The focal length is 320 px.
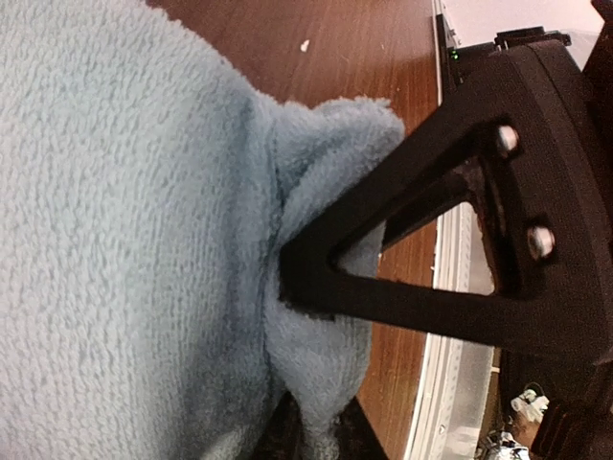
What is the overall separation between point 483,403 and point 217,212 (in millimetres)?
749

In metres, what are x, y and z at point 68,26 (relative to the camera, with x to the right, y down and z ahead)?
(-0.045, -0.039, 0.038)

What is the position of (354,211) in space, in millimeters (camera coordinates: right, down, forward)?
(10, -7, 78)

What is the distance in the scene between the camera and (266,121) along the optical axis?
83 millimetres

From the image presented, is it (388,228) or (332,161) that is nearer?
(332,161)

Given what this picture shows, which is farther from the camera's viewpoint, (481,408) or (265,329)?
(481,408)

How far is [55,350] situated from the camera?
0.04 m

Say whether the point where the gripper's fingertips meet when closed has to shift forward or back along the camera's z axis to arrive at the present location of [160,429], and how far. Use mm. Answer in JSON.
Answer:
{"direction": "back", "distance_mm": 34}

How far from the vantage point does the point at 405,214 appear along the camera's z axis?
0.10 metres

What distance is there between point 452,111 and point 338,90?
0.09m

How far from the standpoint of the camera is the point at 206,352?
2.84 inches

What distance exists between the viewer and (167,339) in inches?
2.44

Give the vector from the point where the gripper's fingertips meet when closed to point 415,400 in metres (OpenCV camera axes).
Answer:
(0.075, 0.068, 0.121)

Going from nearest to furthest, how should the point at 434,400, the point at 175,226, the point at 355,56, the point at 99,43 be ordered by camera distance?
the point at 99,43, the point at 175,226, the point at 355,56, the point at 434,400

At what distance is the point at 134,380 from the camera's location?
5.4 centimetres

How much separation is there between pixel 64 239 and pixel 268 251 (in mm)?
53

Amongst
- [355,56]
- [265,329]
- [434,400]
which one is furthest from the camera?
[434,400]

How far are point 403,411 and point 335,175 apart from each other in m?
0.19

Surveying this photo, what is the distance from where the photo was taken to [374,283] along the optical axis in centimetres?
7.4

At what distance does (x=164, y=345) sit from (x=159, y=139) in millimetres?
43

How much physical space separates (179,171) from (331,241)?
0.132ft

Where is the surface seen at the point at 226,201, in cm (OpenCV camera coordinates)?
(-2.2, -0.9, 7.6)

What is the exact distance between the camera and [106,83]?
0.154 ft

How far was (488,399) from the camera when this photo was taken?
71.8cm

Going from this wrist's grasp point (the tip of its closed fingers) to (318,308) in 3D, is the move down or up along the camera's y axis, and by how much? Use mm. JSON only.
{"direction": "up", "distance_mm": 35}

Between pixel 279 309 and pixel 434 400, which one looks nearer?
pixel 279 309

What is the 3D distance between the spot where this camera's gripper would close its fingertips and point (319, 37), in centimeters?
14.9
